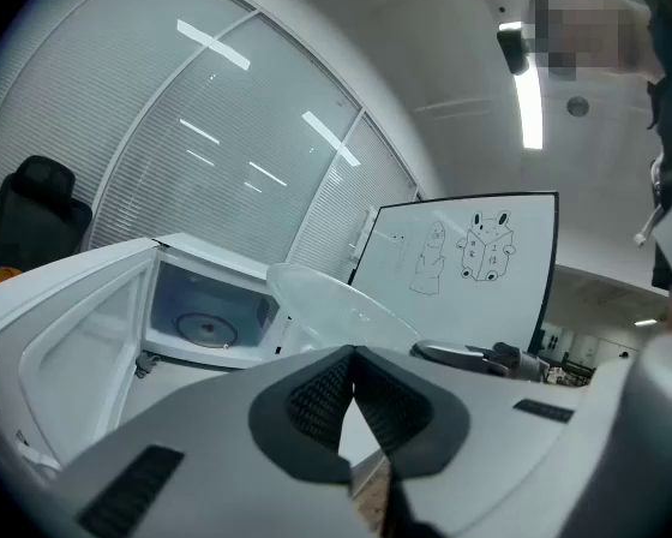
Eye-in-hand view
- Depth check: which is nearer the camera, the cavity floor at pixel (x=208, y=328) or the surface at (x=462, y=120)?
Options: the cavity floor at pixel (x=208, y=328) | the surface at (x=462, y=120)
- the cavity floor at pixel (x=208, y=328)
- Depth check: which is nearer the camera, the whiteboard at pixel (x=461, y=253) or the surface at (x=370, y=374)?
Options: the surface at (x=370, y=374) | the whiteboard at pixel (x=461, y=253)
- the surface at (x=370, y=374)
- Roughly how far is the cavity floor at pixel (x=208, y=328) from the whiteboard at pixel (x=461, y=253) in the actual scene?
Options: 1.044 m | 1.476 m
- 1.044 m
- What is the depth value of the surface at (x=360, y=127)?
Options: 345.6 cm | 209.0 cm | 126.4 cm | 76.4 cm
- 126.4 cm
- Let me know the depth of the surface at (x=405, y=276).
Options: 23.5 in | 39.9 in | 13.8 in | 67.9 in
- 39.9 in
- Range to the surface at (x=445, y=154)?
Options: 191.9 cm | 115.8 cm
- 191.9 cm
